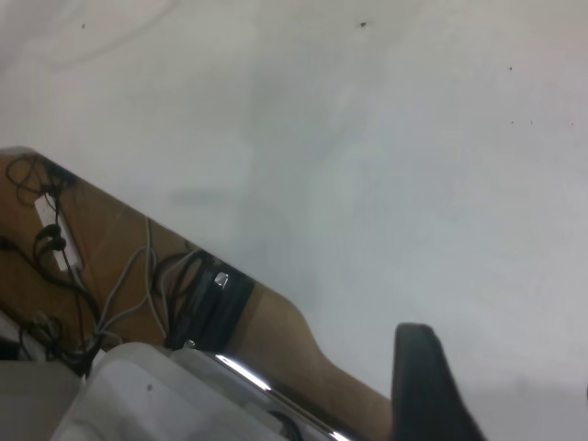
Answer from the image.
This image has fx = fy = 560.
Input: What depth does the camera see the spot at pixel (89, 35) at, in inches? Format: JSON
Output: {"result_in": 23}
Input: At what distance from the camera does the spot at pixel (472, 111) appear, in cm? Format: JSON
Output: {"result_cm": 45}
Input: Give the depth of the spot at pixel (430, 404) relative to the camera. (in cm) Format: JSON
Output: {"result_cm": 9}
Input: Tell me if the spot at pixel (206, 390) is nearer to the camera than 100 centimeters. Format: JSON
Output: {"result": true}
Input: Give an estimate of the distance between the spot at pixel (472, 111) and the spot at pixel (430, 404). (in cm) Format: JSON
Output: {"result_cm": 40}
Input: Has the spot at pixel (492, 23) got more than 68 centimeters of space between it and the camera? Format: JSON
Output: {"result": false}
